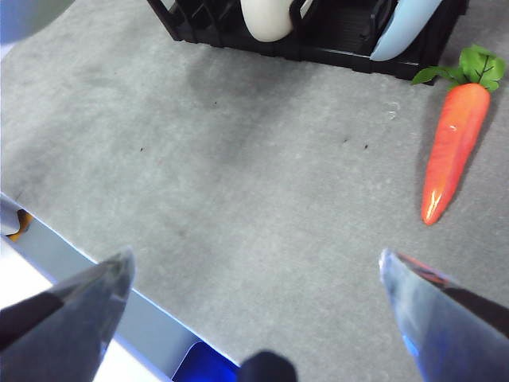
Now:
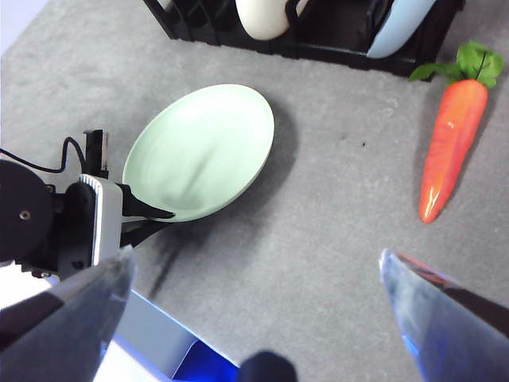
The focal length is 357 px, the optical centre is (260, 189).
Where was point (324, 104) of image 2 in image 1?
[327, 106]
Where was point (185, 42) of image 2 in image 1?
[189, 44]
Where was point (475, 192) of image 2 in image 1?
[477, 195]
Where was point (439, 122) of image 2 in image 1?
[441, 125]
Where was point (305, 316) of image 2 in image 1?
[306, 317]
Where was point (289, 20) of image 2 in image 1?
[293, 22]
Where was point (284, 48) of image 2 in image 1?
[287, 50]
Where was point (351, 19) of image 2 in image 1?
[354, 22]
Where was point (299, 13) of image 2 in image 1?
[303, 15]
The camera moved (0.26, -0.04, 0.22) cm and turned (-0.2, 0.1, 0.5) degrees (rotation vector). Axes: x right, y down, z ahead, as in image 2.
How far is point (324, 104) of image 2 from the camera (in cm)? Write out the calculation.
Match in image 1: (327, 106)
Lens distortion: small
Corrected for the turn = (327, 106) rotated by (0.2, -0.1, -0.5) degrees = (326, 104)
Shift in x = 326 - 324 = 2 px, too small to triangulate
Depth by eye ≈ 42.0 cm
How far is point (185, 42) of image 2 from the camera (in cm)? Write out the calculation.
Match in image 1: (189, 44)
Lens distortion: small
Corrected for the turn = (189, 44) rotated by (0.2, -0.1, -0.5) degrees = (187, 43)
Shift in x = 187 - 185 = 2 px, too small to triangulate
Depth by eye ≈ 55.4 cm
